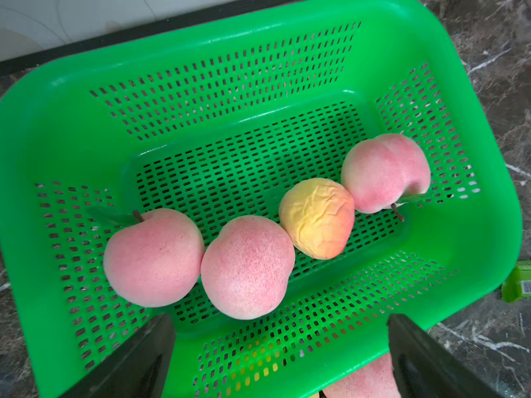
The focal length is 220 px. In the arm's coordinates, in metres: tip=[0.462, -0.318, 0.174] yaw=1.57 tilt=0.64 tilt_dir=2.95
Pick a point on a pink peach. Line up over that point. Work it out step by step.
Pink peach: pixel (247, 267)
Where the gripper would land: (265, 284)
Error right in the image ≈ -0.014 m
Error up in the image ≈ 0.013 m
Image right, in the arm's axes = (cos(yaw), sin(yaw)) = (cos(1.57), sin(1.57)) = (0.001, 1.000)
Image up, in the arm's axes = (-sin(yaw), cos(yaw)) = (-1.000, 0.001)
Move = error right * image right + error up * image up = -0.014 * (0.001, 1.000) + 0.013 * (-1.000, 0.001) = (-0.013, -0.014) m
Goal = tip + move = (0.462, -0.318) + (-0.013, -0.014) = (0.449, -0.332) m
Length of the move = sqrt((-0.013)^2 + (-0.014)^2) = 0.019 m
Lined up already (within 0.02 m)? 0.019 < 0.02, so yes
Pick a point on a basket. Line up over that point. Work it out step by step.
Basket: pixel (480, 224)
Where the gripper would land: (265, 284)
Error right in the image ≈ 0.200 m
Error up in the image ≈ 0.045 m
Image right, in the arm's axes = (cos(yaw), sin(yaw)) = (cos(1.57), sin(1.57)) = (0.001, 1.000)
Image up, in the arm's axes = (-sin(yaw), cos(yaw)) = (-1.000, 0.001)
Move = error right * image right + error up * image up = 0.200 * (0.001, 1.000) + 0.045 * (-1.000, 0.001) = (-0.045, 0.200) m
Goal = tip + move = (0.462, -0.318) + (-0.045, 0.200) = (0.417, -0.118) m
Length of the move = sqrt((-0.045)^2 + 0.200^2) = 0.205 m
Lined up already (within 0.02 m)? 0.205 >= 0.02, so no
